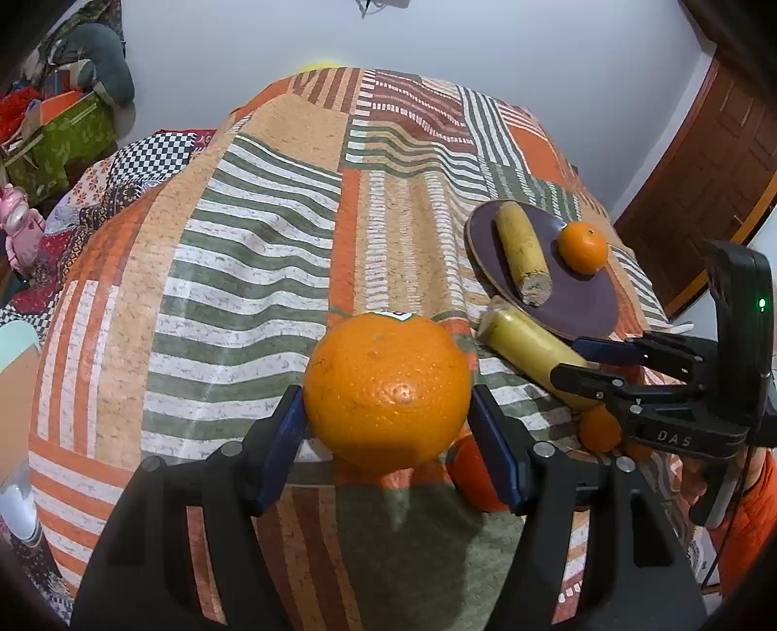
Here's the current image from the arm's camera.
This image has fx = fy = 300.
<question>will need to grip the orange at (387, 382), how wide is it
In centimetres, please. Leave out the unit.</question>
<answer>6</answer>
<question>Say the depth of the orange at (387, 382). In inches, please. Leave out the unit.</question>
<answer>4</answer>
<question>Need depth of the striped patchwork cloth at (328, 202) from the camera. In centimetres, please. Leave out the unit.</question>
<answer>27</answer>
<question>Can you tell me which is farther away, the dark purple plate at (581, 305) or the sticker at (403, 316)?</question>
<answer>dark purple plate</answer>
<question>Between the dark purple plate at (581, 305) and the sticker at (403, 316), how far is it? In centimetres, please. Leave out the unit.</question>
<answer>25</answer>
